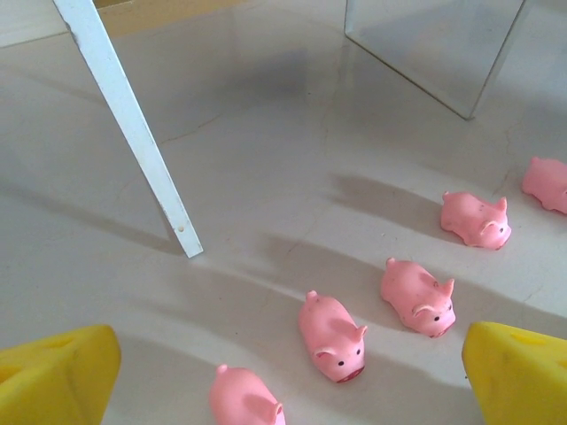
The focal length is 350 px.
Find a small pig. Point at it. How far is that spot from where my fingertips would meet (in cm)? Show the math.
Where the fingertips would meet: pixel (289, 341), depth ≈ 9.4 cm
Small pig: pixel (333, 338), depth ≈ 18.3 cm
Ahead = object depth − fingertip depth = 18.3 − 9.4 = 8.9 cm
Right of the fingertips ≈ 2.4 cm
Down from the fingertips ≈ 3.2 cm
Total distance = √(ahead² + right² + down²) = √(8.9² + 2.4² + 3.2²) = 9.8 cm
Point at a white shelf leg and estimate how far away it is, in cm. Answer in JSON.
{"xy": [80, 13], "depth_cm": 12.2}
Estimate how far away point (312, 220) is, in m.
0.26
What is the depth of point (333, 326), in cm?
18.8
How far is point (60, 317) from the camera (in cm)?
22.2
